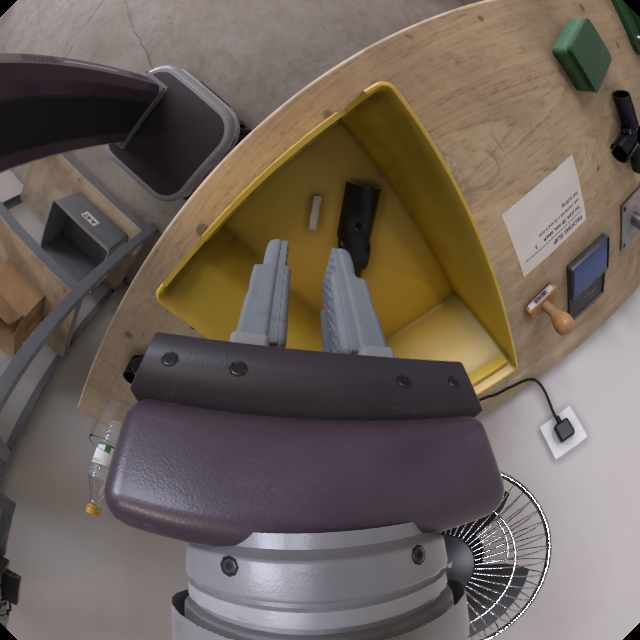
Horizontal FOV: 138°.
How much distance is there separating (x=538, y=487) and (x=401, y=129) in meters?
0.60

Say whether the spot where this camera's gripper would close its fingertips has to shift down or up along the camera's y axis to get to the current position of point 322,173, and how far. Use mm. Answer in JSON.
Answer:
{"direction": "up", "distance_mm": 90}

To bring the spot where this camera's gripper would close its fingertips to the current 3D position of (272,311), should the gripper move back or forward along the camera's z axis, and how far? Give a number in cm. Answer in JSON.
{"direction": "back", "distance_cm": 5.6}

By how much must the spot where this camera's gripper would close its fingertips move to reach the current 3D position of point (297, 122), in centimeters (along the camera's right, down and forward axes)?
(-1.0, -12.7, 2.2)

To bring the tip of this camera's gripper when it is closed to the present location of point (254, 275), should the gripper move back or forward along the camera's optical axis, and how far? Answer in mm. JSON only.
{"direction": "back", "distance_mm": 43}

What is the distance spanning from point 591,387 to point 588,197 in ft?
1.29

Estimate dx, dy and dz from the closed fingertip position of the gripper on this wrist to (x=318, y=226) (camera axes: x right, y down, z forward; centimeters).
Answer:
(0.7, -5.2, 7.7)

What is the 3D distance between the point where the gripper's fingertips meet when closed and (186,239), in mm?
149

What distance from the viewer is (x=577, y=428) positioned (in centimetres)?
31.2

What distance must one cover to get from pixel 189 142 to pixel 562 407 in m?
1.22

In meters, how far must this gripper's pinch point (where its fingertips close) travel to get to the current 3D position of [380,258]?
0.12

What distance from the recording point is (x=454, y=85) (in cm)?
14.7

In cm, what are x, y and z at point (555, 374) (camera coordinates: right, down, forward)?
(52.2, 12.1, 41.6)

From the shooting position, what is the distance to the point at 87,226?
74.1 cm

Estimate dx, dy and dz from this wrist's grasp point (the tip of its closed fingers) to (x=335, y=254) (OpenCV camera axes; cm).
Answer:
(1.6, -0.3, -1.3)

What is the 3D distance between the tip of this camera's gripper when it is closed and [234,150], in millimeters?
130

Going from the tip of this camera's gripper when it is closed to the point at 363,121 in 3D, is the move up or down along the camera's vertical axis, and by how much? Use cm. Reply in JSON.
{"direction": "up", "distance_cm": 9.2}

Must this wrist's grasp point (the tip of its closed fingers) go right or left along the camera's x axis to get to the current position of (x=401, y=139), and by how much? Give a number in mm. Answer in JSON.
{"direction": "right", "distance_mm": 49}

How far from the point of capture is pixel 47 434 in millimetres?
512

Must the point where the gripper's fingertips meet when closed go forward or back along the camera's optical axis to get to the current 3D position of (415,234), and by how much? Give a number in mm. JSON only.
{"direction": "forward", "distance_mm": 86}
